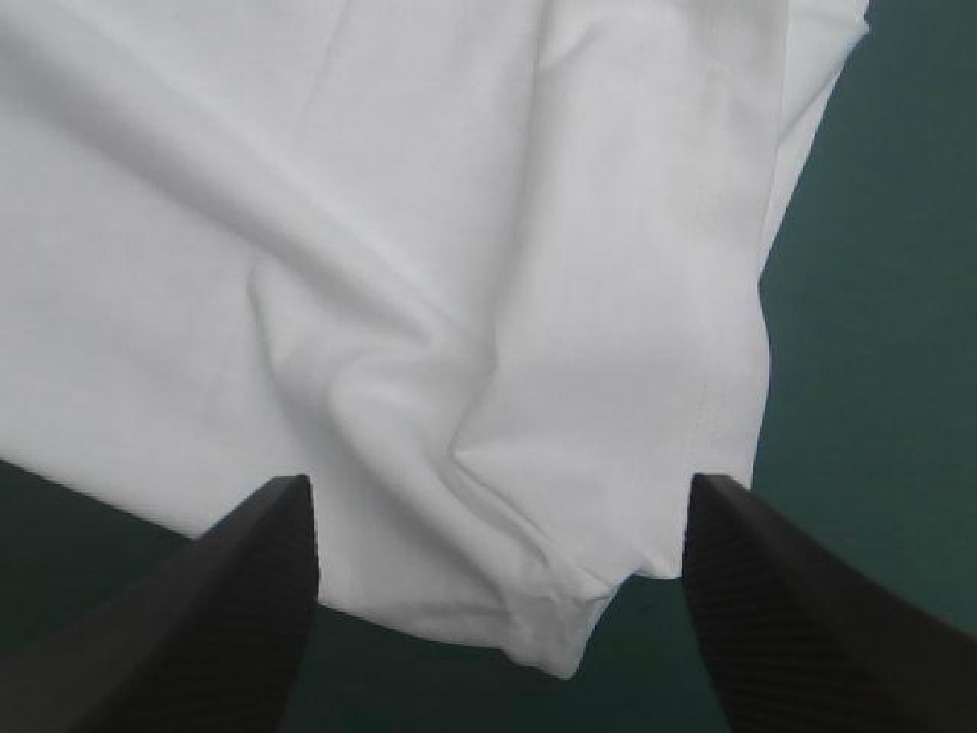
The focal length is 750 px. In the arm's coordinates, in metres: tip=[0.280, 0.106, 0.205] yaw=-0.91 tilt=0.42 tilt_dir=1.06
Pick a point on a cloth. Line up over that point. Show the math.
Cloth: pixel (425, 255)
Going straight down, the gripper lands at: (556, 437)
Offset right in the picture ≈ -0.046 m
Offset up in the picture ≈ 0.060 m
Picture right, in the arm's axes = (cos(yaw), sin(yaw)) = (cos(-0.91), sin(-0.91)) = (0.614, -0.790)
Picture up, in the arm's axes = (-sin(yaw), cos(yaw)) = (0.790, 0.614)
Move = offset right × picture right + offset up × picture up = -0.046 × (0.614, -0.790) + 0.060 × (0.790, 0.614) = (0.019, 0.073) m
Goal = tip + move = (0.280, 0.106) + (0.019, 0.073) = (0.299, 0.179) m
Length of the move = √(0.019² + 0.073²) = 0.075 m
Lined up before moving (within 0.02 m)? 0.075 ≥ 0.02, so no
